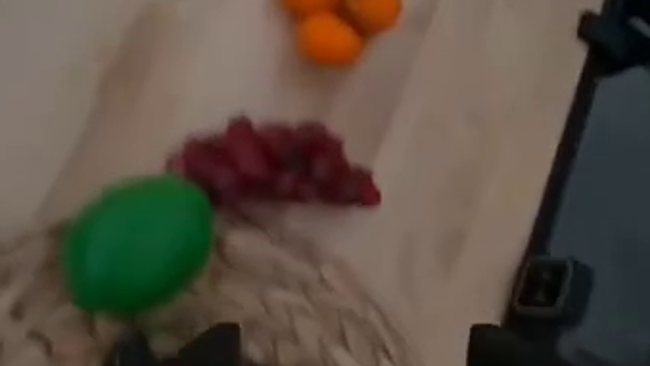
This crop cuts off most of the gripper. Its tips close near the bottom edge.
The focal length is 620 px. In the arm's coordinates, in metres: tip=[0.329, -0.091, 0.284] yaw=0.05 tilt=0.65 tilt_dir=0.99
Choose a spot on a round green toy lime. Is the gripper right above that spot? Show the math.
Round green toy lime: pixel (137, 242)
Going straight down, the gripper lands at: (126, 351)
Error right in the image ~ -0.007 m
Error up in the image ~ 0.054 m
Image right, in the arm's axes = (cos(yaw), sin(yaw)) = (cos(0.05), sin(0.05)) = (0.999, 0.050)
Image up, in the arm's axes = (-sin(yaw), cos(yaw)) = (-0.050, 0.999)
Move = error right * image right + error up * image up = -0.007 * (0.999, 0.050) + 0.054 * (-0.050, 0.999) = (-0.010, 0.054) m
New position = tip + move = (0.329, -0.091) + (-0.010, 0.054) = (0.319, -0.037) m
Distance to move = sqrt((-0.010)**2 + 0.054**2) = 0.055 m
Lined up (within 0.02 m)? 0.055 >= 0.02, so no
